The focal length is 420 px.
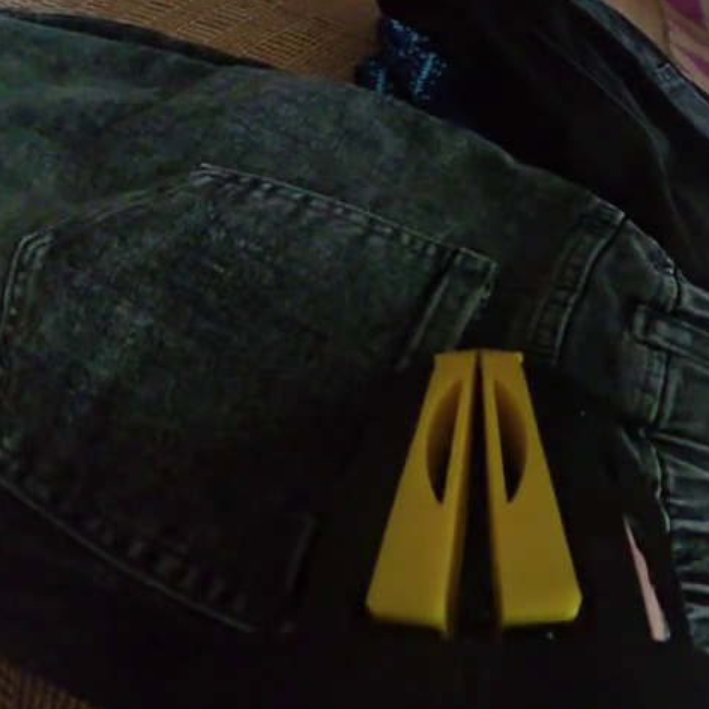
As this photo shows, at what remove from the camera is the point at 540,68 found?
0.19 metres

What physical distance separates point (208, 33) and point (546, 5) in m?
0.24

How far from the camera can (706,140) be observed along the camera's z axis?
175mm

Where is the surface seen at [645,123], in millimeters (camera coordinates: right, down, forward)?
(154, -134, 179)

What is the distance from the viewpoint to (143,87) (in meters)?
0.22

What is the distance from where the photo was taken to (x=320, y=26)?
29.6 cm

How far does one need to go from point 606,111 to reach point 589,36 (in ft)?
0.21

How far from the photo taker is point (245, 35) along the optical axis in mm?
275

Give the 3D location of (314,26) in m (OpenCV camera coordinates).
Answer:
(-0.051, -0.263, 0.294)

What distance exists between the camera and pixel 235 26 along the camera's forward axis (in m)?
0.28

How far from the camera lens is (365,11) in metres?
0.32

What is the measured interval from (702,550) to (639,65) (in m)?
0.28

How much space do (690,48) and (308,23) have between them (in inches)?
38.43

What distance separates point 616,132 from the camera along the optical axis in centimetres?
17.8

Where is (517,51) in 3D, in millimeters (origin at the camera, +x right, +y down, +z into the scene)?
(82, -177, 197)

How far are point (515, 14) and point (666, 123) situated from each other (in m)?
0.12

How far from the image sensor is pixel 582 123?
0.605 ft
